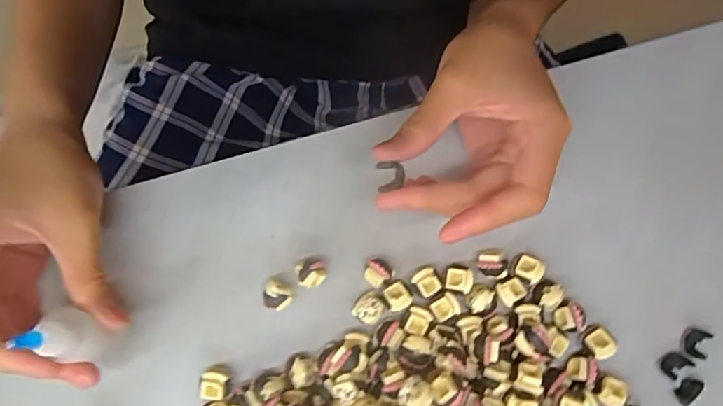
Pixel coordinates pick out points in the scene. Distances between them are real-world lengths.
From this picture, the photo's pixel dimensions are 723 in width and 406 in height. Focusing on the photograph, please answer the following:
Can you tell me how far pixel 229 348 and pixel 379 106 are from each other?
1.091ft

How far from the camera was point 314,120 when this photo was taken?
1.677 feet

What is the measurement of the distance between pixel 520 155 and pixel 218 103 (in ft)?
0.980

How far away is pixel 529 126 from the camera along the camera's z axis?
0.720 ft

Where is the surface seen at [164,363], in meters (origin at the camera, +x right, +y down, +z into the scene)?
(-0.109, 0.089, 0.270)

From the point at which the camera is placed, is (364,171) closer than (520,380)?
No

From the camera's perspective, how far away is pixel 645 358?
262 millimetres

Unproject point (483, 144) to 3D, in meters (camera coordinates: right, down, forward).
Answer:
(0.067, -0.032, 0.267)

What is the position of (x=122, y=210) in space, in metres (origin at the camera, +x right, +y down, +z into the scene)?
(-0.140, 0.004, 0.284)

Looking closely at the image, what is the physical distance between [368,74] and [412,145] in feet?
0.927

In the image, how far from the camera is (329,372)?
253mm

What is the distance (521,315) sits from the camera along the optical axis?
26.0 centimetres

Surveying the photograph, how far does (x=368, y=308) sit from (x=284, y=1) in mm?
246

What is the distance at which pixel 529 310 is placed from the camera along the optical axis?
259 mm

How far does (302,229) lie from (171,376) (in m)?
0.108

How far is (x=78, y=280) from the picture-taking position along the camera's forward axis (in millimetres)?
237

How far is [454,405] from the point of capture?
0.230 m

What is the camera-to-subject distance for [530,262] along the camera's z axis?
0.266 m

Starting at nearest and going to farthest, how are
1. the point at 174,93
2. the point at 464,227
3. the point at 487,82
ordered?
the point at 464,227 → the point at 487,82 → the point at 174,93

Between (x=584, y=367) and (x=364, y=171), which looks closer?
(x=584, y=367)

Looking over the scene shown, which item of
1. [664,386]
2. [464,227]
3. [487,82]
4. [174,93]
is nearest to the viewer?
[464,227]

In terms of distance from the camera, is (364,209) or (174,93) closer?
(364,209)

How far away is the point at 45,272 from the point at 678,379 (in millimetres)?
353
